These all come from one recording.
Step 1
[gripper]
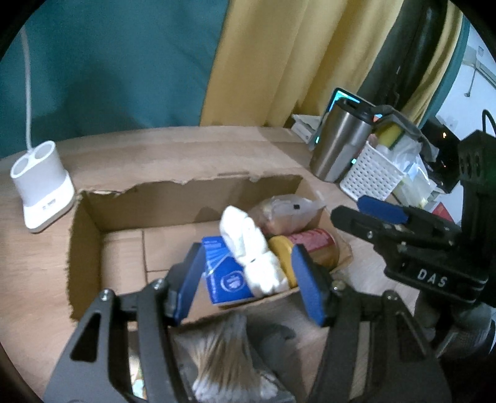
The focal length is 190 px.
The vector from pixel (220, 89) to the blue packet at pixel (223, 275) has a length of 34.5 cm.
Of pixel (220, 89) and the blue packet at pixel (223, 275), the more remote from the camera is pixel (220, 89).
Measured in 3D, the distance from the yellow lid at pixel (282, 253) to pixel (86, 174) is 31.2 cm.
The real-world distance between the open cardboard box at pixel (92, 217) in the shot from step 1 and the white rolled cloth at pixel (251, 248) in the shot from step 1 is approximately 16.6 cm.
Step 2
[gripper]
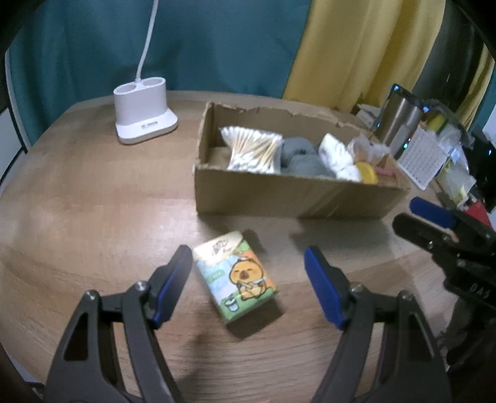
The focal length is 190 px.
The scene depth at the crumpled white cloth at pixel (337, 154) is 20.1 cm.
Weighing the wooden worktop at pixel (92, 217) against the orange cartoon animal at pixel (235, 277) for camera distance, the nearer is the orange cartoon animal.
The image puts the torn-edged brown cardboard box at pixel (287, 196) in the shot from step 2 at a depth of 16.3 cm.
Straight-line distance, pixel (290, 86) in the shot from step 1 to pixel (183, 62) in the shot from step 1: 27.0 cm.
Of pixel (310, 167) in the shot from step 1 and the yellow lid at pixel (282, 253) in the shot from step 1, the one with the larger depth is pixel (310, 167) in the shot from step 1.
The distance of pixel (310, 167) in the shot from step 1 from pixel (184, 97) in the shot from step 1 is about 30.0 cm.
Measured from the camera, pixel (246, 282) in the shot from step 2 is 12.8 cm away.
